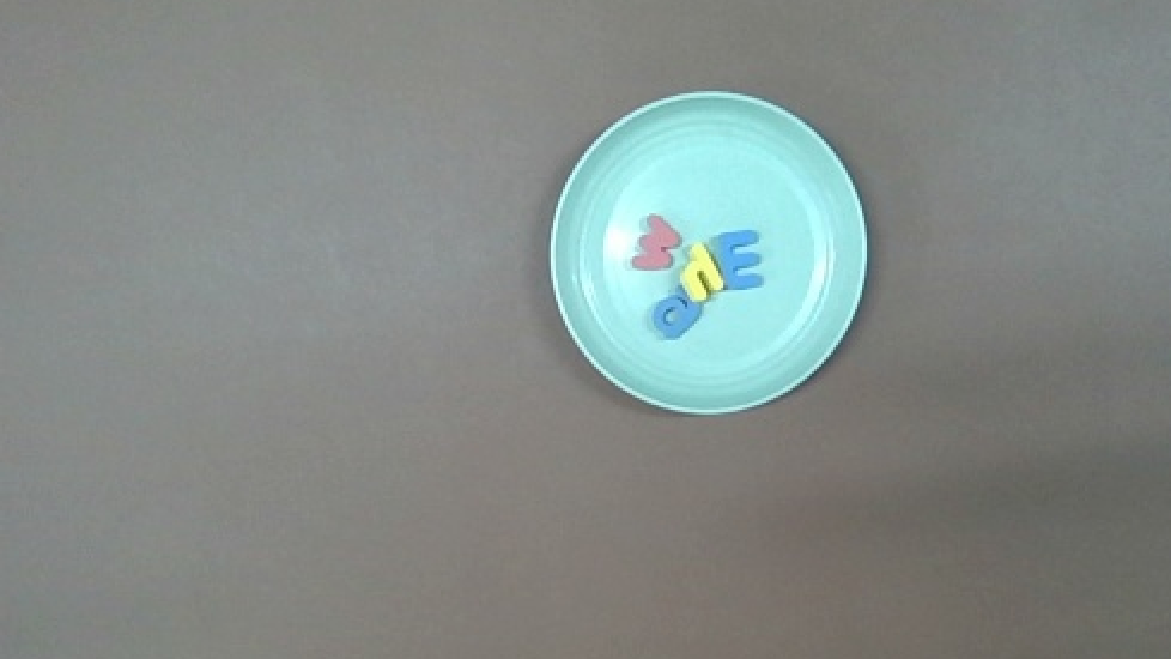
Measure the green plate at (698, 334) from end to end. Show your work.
Physical span ≈ 19.9 cm
Endpoints: (708, 94), (708, 413)
Span in pixels = 413 - 94 = 319 px
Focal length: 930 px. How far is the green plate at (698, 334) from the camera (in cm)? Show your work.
Depth = focal length · physical span / span in pixels = 930 · 19.9 / 319 = 58.0 cm
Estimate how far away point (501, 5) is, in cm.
58.6
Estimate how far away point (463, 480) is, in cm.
64.2
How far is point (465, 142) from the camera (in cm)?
60.2
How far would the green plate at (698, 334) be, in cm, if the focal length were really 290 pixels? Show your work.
Depth = focal length · physical span / span in pixels = 290 · 19.9 / 319 = 18.1 cm
